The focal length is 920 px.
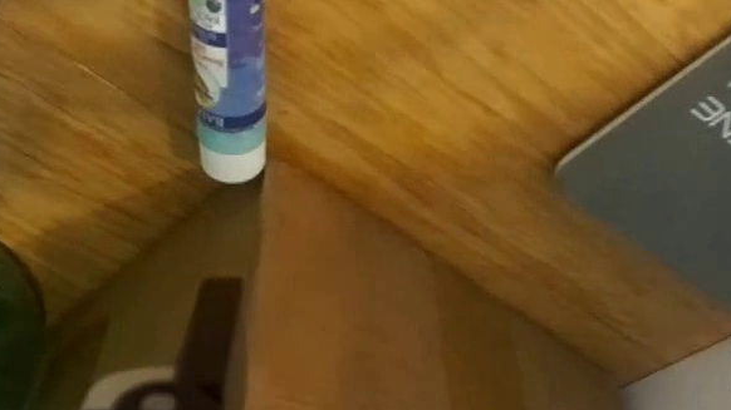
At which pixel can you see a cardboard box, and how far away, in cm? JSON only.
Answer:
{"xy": [377, 327], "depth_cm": 30.8}

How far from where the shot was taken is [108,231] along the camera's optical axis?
0.37 m

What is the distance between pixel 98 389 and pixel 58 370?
0.06 metres

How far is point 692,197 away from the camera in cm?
34.4

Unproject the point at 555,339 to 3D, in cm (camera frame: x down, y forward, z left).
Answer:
(5.9, 41.0, -8.3)

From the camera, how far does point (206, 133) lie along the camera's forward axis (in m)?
0.30

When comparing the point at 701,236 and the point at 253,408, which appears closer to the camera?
the point at 253,408

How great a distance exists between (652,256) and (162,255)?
191mm

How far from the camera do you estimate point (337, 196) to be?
0.34 m

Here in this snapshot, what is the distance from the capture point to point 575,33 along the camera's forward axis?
0.984ft

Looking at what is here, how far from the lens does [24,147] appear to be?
0.34 m

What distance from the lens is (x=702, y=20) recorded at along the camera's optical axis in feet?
0.97

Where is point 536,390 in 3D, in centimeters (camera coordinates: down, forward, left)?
(7.4, 36.9, -6.8)

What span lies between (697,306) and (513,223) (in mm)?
95

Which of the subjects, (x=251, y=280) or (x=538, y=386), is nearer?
(x=251, y=280)

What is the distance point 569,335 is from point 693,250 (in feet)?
0.24

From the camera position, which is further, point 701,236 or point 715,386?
point 715,386

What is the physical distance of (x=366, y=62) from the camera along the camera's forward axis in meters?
0.31
